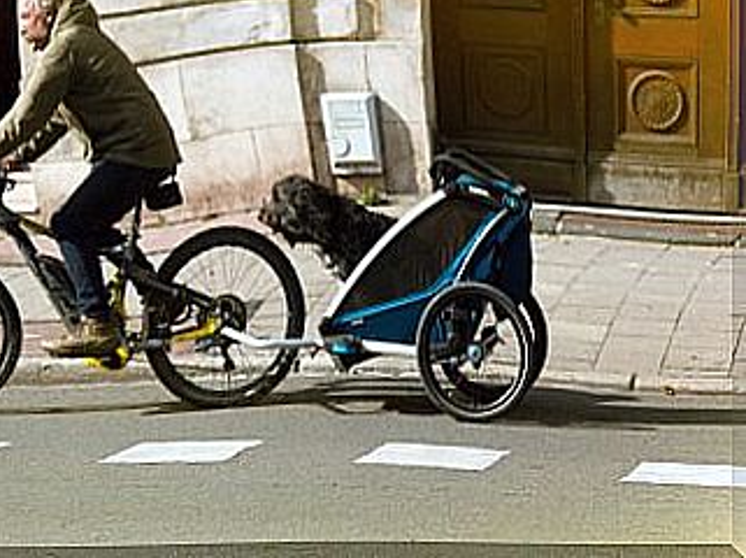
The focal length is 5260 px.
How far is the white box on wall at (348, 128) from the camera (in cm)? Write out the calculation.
Opposite edges: (351, 91), (351, 175)
Real span ≈ 28.5 cm
Span in the image = 175 - 91 = 84 px
Distance from the camera = focal length · real span / span in the image = 5260 · 28.5 / 84 = 1784.6 cm
